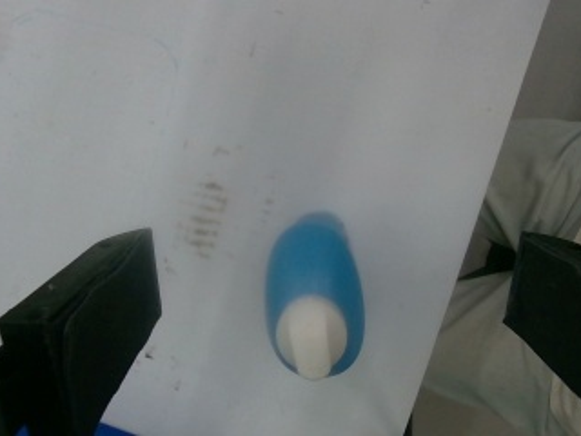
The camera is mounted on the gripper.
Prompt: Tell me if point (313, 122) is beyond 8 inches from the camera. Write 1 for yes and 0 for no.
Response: 1

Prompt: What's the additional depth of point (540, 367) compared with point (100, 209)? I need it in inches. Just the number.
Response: 2.8

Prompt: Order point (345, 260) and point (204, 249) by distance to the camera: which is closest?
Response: point (345, 260)

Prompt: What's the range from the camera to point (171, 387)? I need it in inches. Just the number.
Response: 15.3

